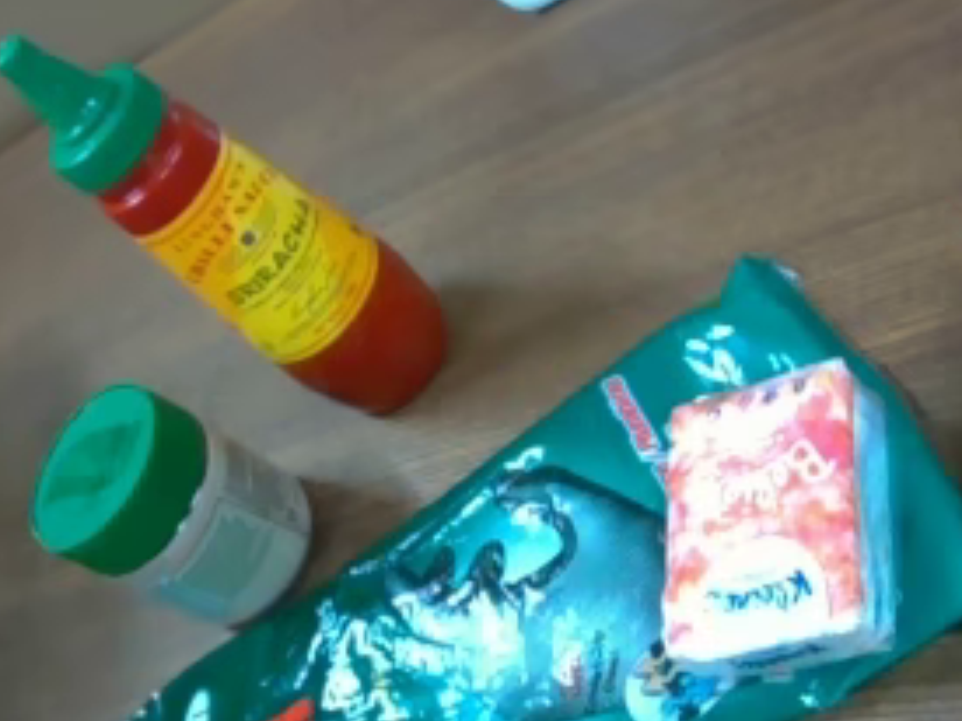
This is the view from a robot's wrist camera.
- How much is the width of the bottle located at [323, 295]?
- About 46 mm.
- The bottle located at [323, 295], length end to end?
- Somewhere around 178 mm.
